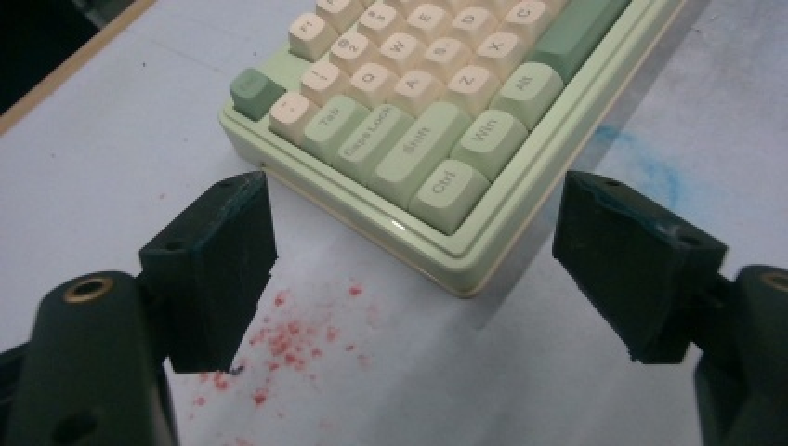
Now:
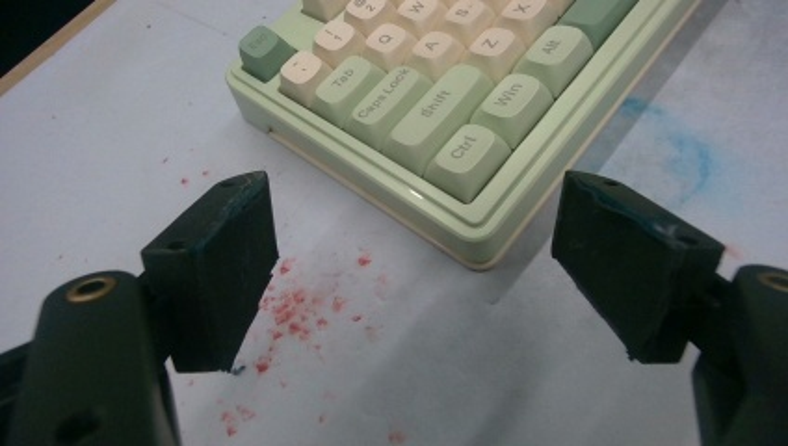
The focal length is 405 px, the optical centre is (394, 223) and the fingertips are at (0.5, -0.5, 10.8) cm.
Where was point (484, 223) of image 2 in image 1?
[466, 253]
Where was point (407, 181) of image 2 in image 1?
[392, 214]
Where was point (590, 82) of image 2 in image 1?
[561, 115]
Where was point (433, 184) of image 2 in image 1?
[418, 218]
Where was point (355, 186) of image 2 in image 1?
[344, 218]
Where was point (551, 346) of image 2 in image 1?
[535, 369]
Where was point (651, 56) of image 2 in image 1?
[621, 85]
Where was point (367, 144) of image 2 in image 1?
[353, 179]
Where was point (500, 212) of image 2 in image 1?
[481, 243]
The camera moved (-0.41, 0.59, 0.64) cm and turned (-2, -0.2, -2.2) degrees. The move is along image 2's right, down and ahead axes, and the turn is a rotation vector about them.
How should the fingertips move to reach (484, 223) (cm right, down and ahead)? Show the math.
In image 1: (466, 253)
Lens distortion: small
With the camera's turn undone = (466, 253) rotated by (2, 0.2, 2.2) degrees = (466, 242)
Shift in y = 242 - 223 = 19 px
Pixels from centre = 242 - 223 = 19 px
Depth = (focal length * move down - pixels from centre * move ahead) / shift = (405 * 0.59 - 19 * 0.64) / 19 = (238.95 - 12.16) / 19 = 226.79 / 19 = 11.9 cm
Right of the camera = (x - centre x) * depth / focal length = (484 - 394) * 11.9 / 405 = 2.6 cm
Down from the camera = (y - centre y) * depth / focal length = (223 - 223) * 11.9 / 405 = 0.0 cm
Offset = (right, down, depth) - fingertips = (2.6, 0.0, 11.9) - (0.5, -0.5, 10.8) = (2.1, 0.5, 1.1) cm
Is that point where the fingertips would close? maybe
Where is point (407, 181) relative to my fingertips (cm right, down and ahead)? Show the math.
In image 1: (392, 214)
Lens distortion: small
With the camera's turn undone = (392, 214) rotated by (2, 0.2, 2.2) degrees = (394, 200)
Shift in y = 200 - 181 = 19 px
Pixels from centre = 200 - 223 = -23 px
Depth = (focal length * move down - pixels from centre * move ahead) / shift = (405 * 0.59 - (-23) * 0.64) / 19 = (238.95 - (-14.72)) / 19 = 253.67 / 19 = 13.4 cm
Right of the camera = (x - centre x) * depth / focal length = (407 - 394) * 13.4 / 405 = 0.4 cm
Down from the camera = (y - centre y) * depth / focal length = (181 - 223) * 13.4 / 405 = -1.4 cm
Offset = (right, down, depth) - fingertips = (0.4, -1.4, 13.4) - (0.5, -0.5, 10.8) = (-0.1, -0.9, 2.6) cm
Is that point where the fingertips would close? no
